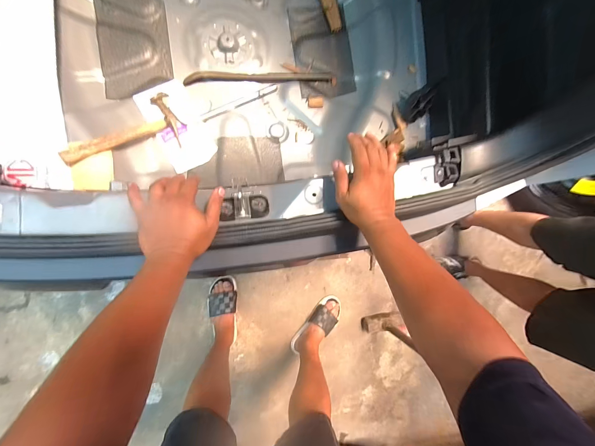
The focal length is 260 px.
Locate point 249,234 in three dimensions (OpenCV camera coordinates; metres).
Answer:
(-0.083, 0.020, 0.463)

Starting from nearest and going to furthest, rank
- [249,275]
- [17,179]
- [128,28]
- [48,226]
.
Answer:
[48,226]
[17,179]
[128,28]
[249,275]

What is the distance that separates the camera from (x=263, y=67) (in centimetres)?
66.1

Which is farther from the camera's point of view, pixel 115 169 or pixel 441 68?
pixel 441 68

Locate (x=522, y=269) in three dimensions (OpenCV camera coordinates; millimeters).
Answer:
(1104, 227, 1296)

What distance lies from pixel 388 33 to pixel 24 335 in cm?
153.0

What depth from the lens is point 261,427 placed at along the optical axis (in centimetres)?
107.9

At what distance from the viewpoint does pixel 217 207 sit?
0.428 m

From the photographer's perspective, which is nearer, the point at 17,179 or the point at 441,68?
the point at 17,179

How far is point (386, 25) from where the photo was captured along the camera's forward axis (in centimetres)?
64.0

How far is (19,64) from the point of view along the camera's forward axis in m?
0.500

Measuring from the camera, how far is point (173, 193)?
41.5cm

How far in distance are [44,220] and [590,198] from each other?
1.646m

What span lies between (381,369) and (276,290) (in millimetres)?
609

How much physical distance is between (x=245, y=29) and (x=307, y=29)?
154 mm

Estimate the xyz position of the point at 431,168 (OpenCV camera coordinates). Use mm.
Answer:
(269, -109, 529)

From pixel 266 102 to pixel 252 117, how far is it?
53 mm

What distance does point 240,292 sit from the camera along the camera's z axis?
1098mm

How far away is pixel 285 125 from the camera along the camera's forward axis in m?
0.682

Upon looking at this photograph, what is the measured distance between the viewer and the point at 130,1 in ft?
1.935

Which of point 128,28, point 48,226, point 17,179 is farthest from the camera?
point 128,28

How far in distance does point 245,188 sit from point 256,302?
2.352 feet

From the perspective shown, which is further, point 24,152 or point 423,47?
point 423,47
